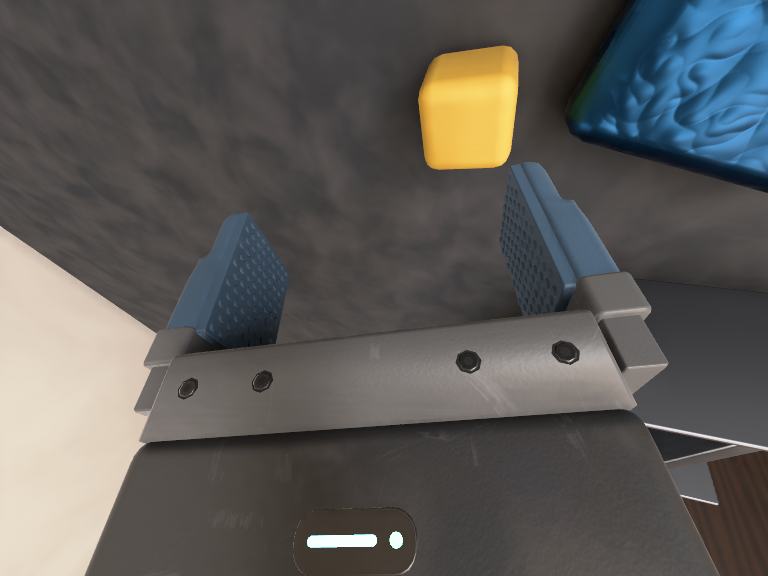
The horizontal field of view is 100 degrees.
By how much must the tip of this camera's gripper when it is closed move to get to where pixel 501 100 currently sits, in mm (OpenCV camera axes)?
(52, -58, 11)

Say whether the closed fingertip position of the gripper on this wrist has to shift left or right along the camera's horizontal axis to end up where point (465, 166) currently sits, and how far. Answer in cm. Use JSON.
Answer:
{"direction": "right", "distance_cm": 4.4}

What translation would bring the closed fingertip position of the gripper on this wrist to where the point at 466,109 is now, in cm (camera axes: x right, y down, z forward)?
(3.9, -5.7, 1.7)

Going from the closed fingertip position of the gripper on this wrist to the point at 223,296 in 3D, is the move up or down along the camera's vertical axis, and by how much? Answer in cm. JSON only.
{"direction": "down", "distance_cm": 2.7}

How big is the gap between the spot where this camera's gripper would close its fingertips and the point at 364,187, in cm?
13.7

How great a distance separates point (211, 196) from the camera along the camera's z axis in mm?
307

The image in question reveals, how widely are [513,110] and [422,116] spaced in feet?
0.136

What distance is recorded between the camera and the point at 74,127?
0.908ft

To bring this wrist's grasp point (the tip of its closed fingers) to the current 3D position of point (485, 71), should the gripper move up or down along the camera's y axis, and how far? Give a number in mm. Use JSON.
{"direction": "up", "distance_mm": 71}

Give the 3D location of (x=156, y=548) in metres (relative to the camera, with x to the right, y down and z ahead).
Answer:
(-0.038, 0.043, 0.053)

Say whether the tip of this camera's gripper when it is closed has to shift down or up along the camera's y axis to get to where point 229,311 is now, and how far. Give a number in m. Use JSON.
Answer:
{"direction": "down", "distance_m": 0.032}

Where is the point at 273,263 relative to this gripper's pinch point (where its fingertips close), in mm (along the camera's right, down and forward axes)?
(-45, 14, 5)

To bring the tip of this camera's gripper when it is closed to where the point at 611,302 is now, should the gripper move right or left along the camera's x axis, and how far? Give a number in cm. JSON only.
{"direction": "right", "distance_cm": 5.0}

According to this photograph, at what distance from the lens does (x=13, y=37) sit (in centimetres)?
22.1

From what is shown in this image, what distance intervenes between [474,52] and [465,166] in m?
0.052

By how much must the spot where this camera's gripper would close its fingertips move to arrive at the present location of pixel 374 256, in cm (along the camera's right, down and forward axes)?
(-0.9, -0.8, 19.2)

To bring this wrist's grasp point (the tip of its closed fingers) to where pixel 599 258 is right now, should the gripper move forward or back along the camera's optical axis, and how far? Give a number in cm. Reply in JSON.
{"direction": "back", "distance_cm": 5.1}

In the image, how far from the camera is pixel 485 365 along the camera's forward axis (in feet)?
0.200

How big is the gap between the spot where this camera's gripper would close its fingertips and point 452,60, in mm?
97

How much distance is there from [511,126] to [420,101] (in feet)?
0.146
